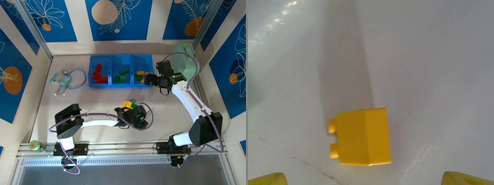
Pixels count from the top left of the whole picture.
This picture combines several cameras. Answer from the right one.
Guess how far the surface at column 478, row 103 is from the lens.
16.9 centimeters

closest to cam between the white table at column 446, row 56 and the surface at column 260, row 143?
the surface at column 260, row 143

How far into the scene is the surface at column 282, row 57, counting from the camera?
14.8 centimeters

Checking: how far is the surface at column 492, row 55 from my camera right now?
17.8 centimeters

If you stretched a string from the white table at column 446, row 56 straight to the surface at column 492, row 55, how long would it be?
4.0 centimeters

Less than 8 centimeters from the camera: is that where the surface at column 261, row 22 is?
no

